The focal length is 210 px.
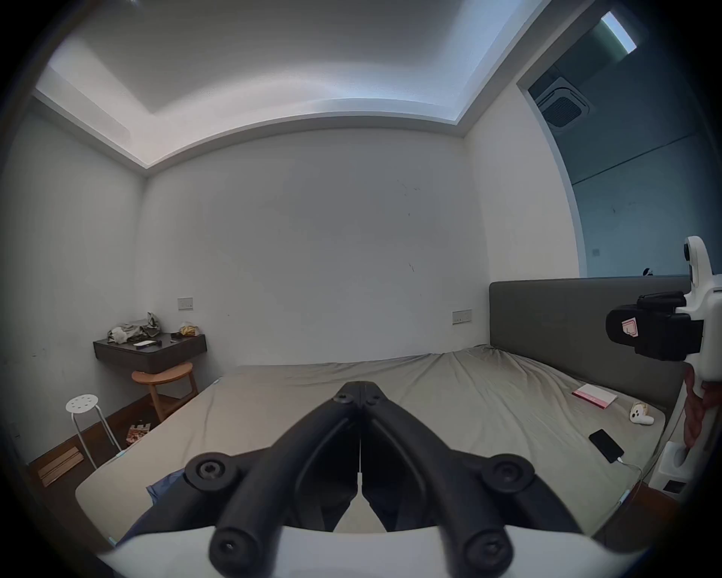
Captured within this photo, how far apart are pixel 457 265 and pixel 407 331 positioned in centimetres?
63.1

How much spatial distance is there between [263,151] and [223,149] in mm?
436

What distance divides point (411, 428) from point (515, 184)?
164.1 cm

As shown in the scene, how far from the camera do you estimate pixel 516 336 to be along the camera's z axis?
3.859ft

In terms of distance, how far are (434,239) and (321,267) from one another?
2.763 ft

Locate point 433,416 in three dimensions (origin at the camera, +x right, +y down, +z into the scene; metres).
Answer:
(0.288, 0.508, 0.733)

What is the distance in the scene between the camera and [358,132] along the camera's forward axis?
57.39 inches

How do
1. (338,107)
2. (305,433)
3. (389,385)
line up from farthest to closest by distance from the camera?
(338,107) → (389,385) → (305,433)

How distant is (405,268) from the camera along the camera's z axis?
4.876 feet

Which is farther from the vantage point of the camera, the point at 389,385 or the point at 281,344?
the point at 281,344

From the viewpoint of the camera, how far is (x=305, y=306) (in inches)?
56.66

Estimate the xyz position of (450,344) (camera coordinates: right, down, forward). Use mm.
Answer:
(681, 419, 1510)

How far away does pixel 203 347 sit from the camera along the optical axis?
4.373 ft

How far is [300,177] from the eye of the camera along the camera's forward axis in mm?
1432

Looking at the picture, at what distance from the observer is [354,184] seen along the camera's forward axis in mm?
1459

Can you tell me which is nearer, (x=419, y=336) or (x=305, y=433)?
(x=305, y=433)

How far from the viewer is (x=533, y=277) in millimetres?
1067

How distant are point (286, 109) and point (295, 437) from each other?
2.037 meters

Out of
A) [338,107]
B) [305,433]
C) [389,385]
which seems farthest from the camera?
[338,107]

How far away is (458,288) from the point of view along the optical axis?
1515mm

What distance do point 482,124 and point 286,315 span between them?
2.175 meters

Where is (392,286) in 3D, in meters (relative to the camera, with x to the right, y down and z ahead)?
(0.213, -0.021, 1.479)

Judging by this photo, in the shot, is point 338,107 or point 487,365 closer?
point 487,365
